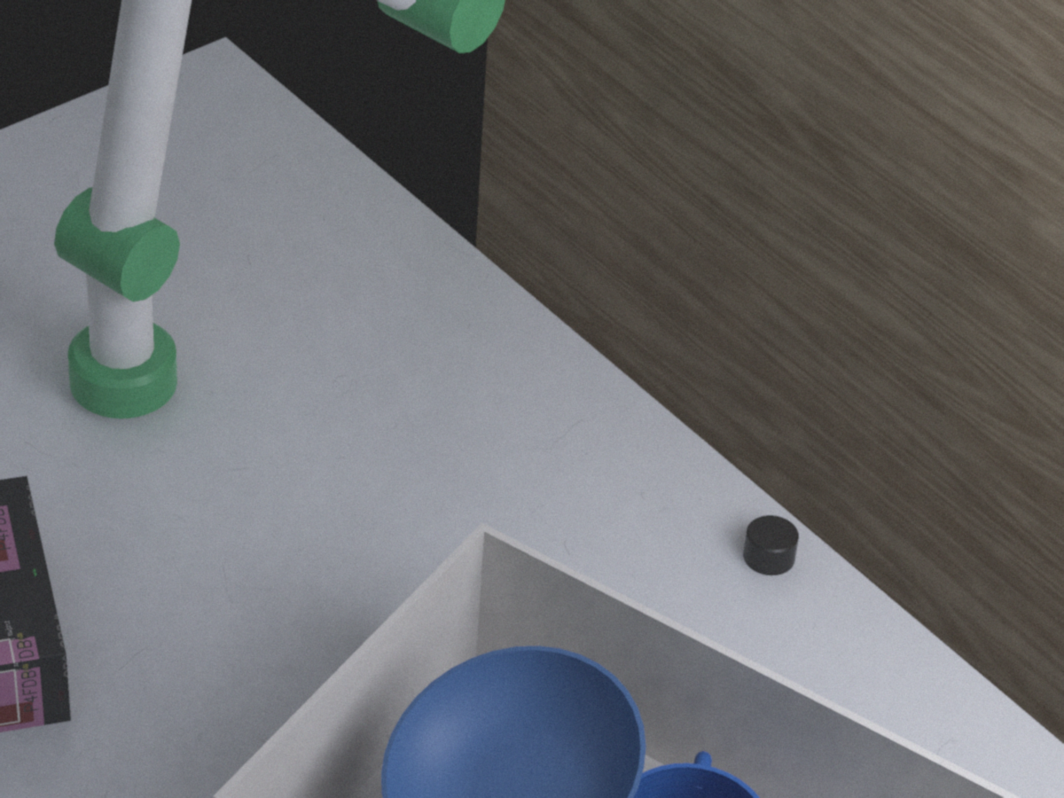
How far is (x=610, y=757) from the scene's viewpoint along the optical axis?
1704mm

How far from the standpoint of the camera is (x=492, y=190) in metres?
2.68

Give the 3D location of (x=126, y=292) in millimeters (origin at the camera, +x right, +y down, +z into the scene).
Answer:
(-260, -69, 1960)

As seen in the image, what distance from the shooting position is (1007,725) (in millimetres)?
1884

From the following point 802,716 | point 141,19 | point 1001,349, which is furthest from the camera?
point 1001,349

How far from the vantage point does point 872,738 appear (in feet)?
5.64

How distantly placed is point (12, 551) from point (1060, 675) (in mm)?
858

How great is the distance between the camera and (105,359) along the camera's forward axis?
2.02 m

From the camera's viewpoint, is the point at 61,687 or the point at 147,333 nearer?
the point at 61,687

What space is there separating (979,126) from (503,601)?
1.773 feet

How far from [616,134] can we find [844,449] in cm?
32.1

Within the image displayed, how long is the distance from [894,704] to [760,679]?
176 millimetres

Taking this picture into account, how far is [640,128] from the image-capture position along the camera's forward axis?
246.3cm

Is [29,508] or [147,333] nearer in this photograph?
[29,508]

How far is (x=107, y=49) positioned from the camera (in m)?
3.51

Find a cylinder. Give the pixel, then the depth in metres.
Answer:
(770, 545), 1.954 metres

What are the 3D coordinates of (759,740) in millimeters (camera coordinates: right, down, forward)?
(132, 199, 1778)

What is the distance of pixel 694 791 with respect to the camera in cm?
172.1
